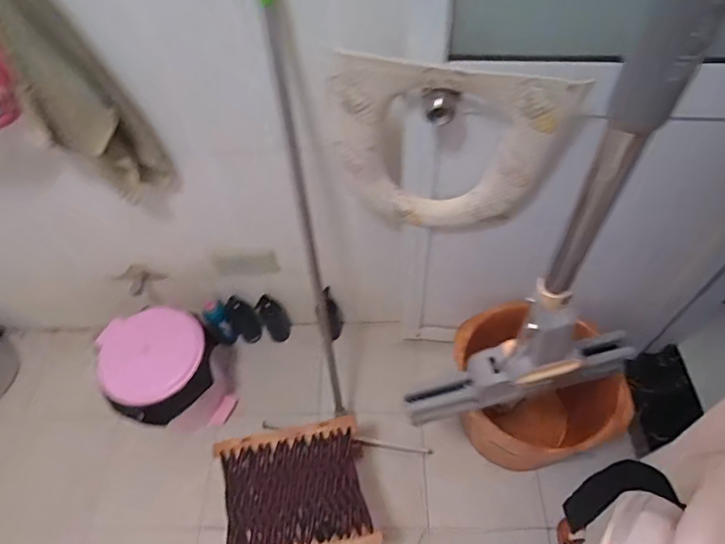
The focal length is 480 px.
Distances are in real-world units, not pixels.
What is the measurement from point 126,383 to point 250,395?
0.358 meters

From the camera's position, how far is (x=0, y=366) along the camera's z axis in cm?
157.3

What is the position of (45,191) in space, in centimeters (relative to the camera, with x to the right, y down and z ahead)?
(-75.8, -19.2, 114.7)

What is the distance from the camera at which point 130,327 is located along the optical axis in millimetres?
1269

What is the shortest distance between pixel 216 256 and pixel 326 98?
2.308 feet

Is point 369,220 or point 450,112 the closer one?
point 450,112

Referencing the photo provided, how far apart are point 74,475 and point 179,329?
468mm

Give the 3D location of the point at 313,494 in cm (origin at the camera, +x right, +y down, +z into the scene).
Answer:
(-10.7, 48.7, 105.1)

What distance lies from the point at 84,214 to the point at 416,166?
862mm

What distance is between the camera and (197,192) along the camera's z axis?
1155 millimetres

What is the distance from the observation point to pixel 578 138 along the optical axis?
93.3cm

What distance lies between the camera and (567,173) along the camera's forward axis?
1.032 m

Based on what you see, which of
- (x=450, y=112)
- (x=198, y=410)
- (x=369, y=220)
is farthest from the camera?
(x=198, y=410)

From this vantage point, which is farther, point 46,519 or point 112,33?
point 46,519

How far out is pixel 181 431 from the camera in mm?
1371

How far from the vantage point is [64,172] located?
3.514ft

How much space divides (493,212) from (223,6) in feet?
1.943

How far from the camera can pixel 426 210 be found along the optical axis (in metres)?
0.984

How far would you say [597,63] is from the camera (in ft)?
2.382

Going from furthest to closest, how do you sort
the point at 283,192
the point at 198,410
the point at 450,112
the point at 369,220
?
the point at 198,410 > the point at 369,220 > the point at 283,192 > the point at 450,112

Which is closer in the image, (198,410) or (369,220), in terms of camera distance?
(369,220)

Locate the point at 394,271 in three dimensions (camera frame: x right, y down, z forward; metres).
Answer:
(0.092, -0.001, 1.369)

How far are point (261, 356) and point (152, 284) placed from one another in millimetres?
393
